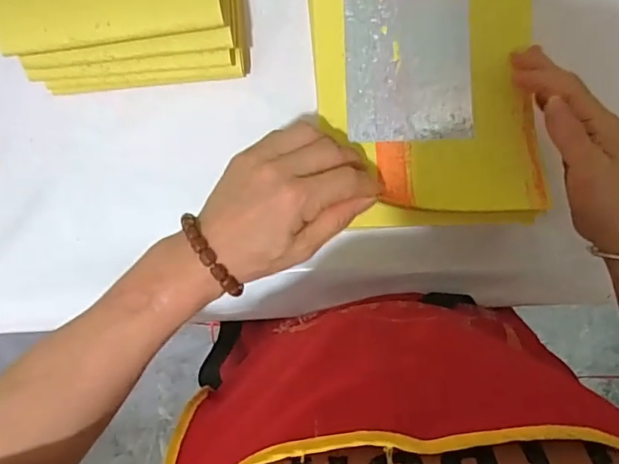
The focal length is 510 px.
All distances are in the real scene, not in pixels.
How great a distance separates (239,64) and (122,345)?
0.770 ft

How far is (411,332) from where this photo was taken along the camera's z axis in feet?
0.961

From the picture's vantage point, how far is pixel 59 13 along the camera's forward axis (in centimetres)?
37.5

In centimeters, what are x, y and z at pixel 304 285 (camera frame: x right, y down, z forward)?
(-0.2, 4.6, 44.1)

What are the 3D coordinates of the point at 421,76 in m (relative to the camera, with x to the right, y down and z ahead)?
(0.081, -0.111, 0.356)

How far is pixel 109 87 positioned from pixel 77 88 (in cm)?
2.4

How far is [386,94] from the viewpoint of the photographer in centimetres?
35.8

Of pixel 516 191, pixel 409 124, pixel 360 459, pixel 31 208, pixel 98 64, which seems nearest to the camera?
pixel 360 459

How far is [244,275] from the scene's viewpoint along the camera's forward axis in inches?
12.07

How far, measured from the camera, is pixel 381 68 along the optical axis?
1.176 ft

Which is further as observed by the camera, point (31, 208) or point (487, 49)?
point (31, 208)

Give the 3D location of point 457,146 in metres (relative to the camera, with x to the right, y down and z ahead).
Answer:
(0.106, -0.060, 0.348)

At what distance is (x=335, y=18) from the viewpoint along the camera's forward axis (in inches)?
14.06

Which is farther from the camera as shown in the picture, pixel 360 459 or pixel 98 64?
pixel 98 64

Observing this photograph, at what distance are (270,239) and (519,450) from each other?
0.171 meters

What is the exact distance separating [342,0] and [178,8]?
0.372 feet

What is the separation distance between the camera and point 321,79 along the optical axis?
36.3cm

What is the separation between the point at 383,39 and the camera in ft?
1.168

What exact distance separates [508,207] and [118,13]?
0.299 m

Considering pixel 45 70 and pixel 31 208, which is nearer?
pixel 45 70

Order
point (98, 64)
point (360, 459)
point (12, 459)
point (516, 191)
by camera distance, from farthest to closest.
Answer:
point (98, 64)
point (516, 191)
point (12, 459)
point (360, 459)

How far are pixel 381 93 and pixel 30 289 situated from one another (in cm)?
33.8

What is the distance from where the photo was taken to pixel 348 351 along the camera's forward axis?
0.885 ft
